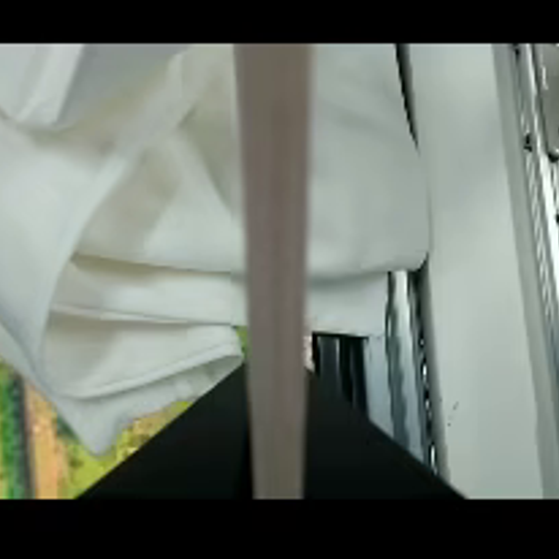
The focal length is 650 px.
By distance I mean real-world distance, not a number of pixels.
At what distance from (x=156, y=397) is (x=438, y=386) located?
166 mm

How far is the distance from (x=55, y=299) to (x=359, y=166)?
18.7 centimetres

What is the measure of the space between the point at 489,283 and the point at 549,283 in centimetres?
3.7

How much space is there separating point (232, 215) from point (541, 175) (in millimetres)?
201

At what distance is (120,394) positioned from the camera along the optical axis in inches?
13.72

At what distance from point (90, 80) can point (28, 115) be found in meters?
0.04

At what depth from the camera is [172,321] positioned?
1.152ft

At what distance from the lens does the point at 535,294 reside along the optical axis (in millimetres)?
411

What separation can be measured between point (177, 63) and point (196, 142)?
45 mm

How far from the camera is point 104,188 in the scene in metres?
0.32

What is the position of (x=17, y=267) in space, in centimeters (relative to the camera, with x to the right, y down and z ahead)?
(-12.8, -0.6, 31.3)

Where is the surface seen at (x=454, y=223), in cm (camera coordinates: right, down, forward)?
(10.9, -3.5, 40.9)

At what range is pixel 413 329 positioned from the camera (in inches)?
15.54

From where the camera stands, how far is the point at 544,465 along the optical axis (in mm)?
397

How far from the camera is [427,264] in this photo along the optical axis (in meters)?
0.40

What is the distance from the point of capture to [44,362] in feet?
1.07

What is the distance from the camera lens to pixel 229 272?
36.8 cm

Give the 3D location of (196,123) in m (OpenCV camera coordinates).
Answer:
(-0.048, -0.090, 0.375)
